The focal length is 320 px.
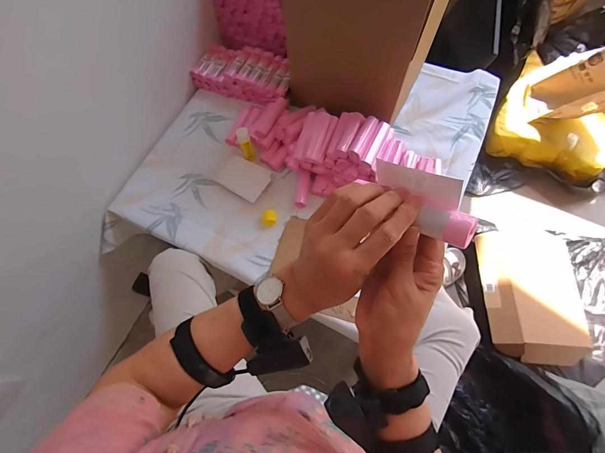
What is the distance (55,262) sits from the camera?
27.66 inches

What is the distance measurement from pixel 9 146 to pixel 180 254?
1.068 feet

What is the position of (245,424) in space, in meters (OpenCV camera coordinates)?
(-0.058, 0.203, 0.330)

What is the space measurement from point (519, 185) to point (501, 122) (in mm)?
269

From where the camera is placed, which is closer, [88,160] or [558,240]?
[88,160]

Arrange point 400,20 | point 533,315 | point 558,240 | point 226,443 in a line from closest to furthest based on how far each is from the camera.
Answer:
point 226,443 < point 400,20 < point 533,315 < point 558,240

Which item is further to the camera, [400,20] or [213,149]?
[213,149]

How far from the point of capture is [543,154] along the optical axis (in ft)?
4.144

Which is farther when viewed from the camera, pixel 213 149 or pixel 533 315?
pixel 533 315

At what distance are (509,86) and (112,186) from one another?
62.04 inches

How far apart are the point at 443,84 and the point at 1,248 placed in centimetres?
108.9

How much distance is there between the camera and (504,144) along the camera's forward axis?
130.9 cm

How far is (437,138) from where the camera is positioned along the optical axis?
0.856m

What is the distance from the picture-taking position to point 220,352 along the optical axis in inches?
13.51

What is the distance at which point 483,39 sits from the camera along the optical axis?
1329 mm

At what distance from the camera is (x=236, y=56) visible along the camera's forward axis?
2.919 ft

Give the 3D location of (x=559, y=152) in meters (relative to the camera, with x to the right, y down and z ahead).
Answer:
(0.990, -0.286, 1.238)

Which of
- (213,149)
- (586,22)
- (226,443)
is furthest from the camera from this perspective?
(586,22)

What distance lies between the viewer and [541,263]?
1.180 m

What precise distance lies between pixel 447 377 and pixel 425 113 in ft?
2.170

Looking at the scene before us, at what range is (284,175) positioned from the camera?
0.807m

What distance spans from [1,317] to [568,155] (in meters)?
1.784

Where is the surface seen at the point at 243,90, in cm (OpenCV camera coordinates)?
(-15.9, -36.6, 86.6)
